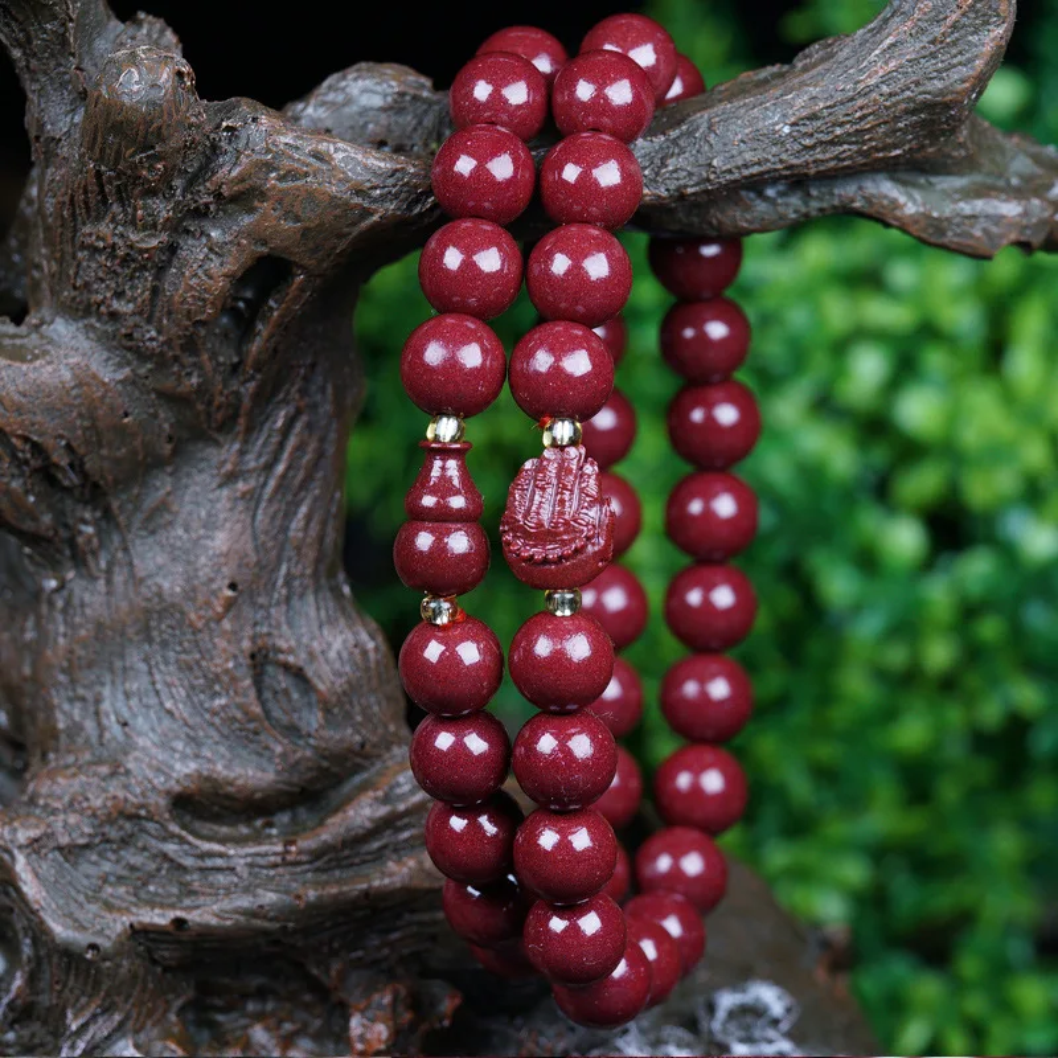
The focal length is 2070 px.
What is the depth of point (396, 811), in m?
0.18
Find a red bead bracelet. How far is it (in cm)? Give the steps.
Location: (577, 538)
Edge pixels: (553, 39), (585, 1022)
Span in pixels = sqrt((585 - 553)^2 + (1022 - 39)^2) = 984 px
Actual span: about 7.8 cm
Distance = focal length * actual span / span in pixels = 2070 * 7.8 / 984 = 16.4 cm
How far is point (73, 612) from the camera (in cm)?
18.4
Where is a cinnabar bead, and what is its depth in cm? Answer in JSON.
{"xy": [561, 660], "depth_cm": 15.8}
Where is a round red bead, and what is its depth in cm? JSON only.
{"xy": [578, 275], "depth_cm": 16.1}
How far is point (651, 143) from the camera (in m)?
0.17
